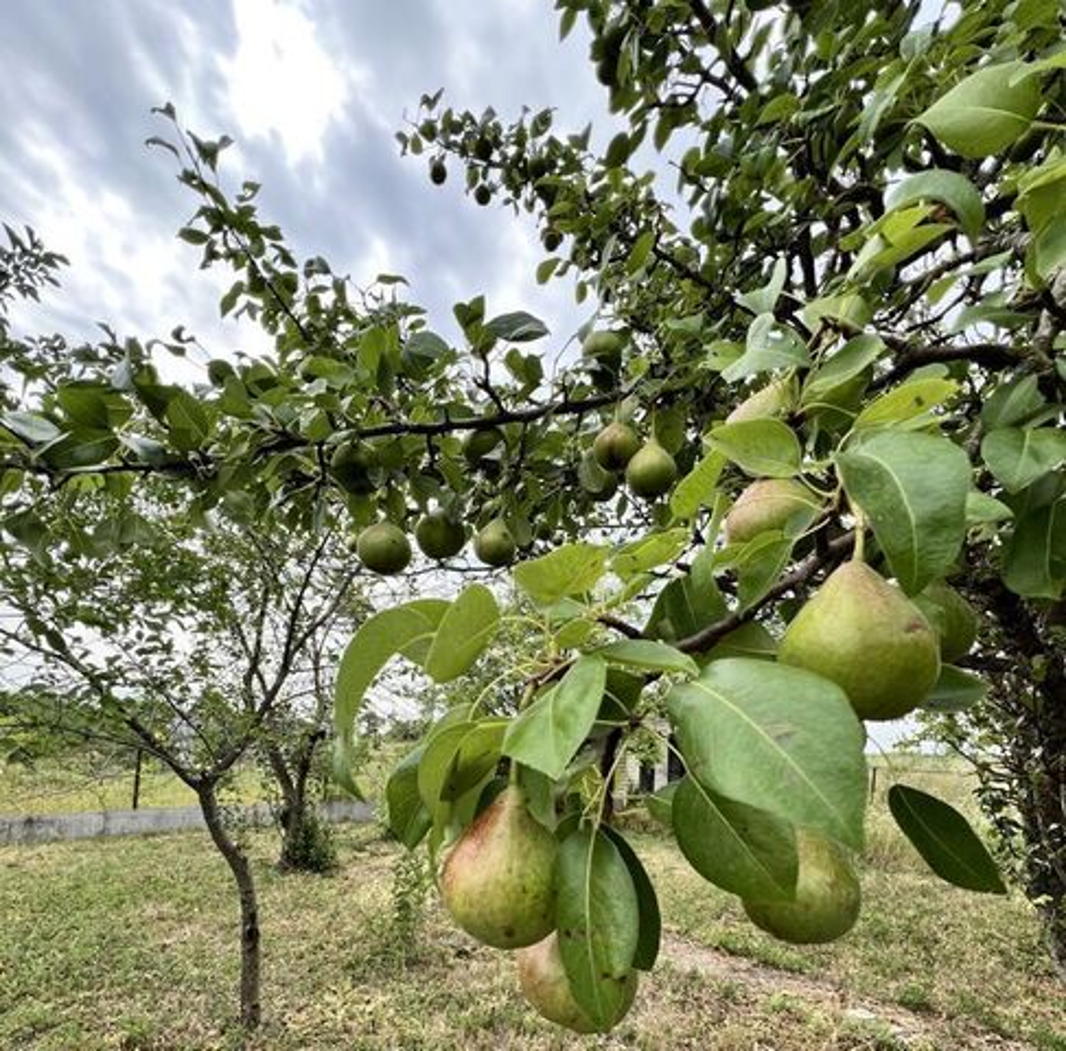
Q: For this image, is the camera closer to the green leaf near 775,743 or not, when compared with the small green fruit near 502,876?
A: yes
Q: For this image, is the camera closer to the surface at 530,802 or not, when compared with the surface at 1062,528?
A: yes
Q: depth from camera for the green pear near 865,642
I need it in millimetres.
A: approx. 441 millimeters
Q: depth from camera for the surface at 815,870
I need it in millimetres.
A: approx. 484 millimeters
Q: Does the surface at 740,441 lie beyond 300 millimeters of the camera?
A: yes
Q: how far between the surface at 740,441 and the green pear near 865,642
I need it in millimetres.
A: approx. 115 millimeters
